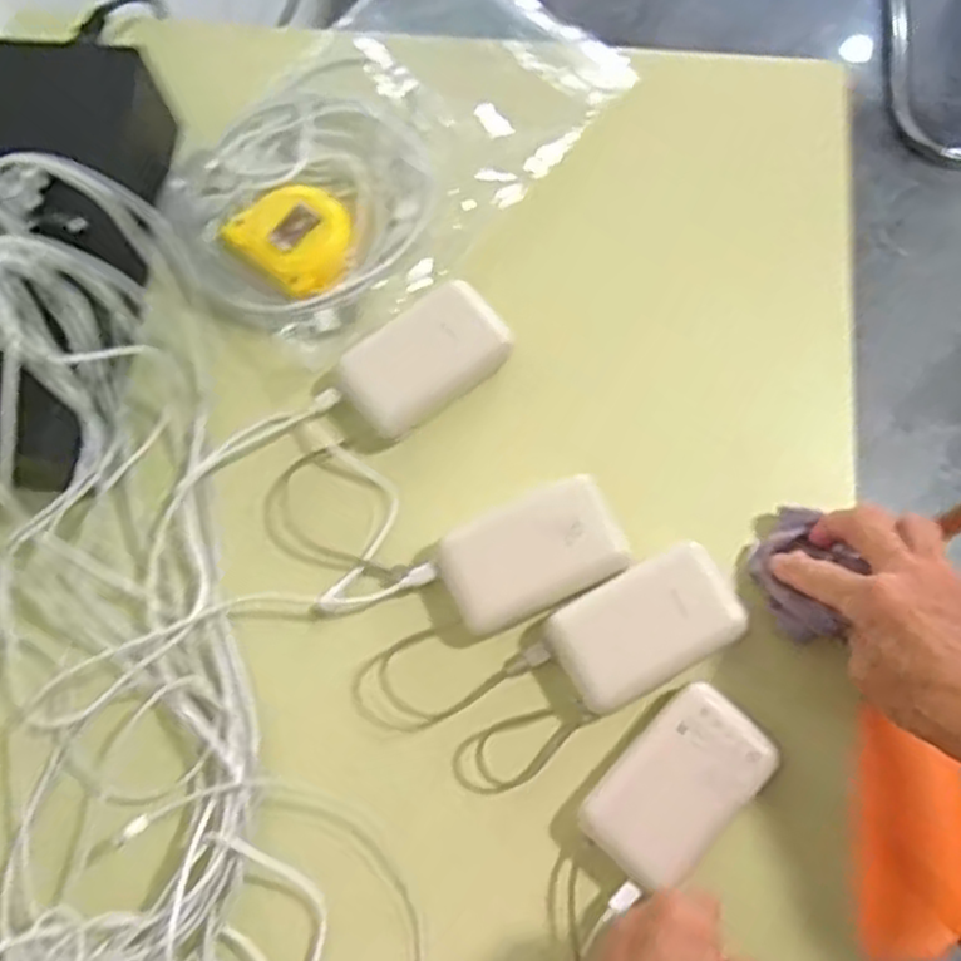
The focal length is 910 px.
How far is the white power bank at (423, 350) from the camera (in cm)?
56.8
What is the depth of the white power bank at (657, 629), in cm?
51.5
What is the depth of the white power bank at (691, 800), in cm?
49.2
